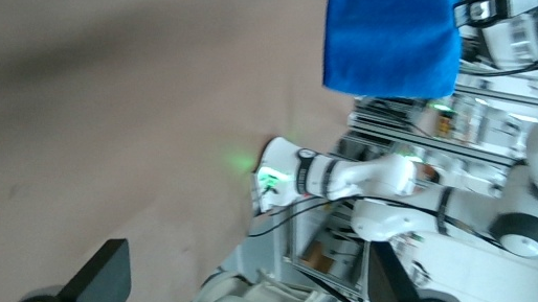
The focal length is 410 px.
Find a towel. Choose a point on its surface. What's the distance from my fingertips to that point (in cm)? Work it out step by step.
Where the fingertips would meet: at (248, 265), depth ≈ 16.4 cm
Towel: at (394, 19), depth ≈ 32.6 cm
Ahead = object depth − fingertip depth = 32.6 − 16.4 = 16.2 cm
Right of the fingertips ≈ 10.7 cm
Down from the fingertips ≈ -13.7 cm
Distance = √(ahead² + right² + down²) = √(16.2² + 10.7² + (-13.7)²) = 23.8 cm
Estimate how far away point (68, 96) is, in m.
0.60
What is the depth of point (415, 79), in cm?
32.2
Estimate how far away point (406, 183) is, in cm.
103.1
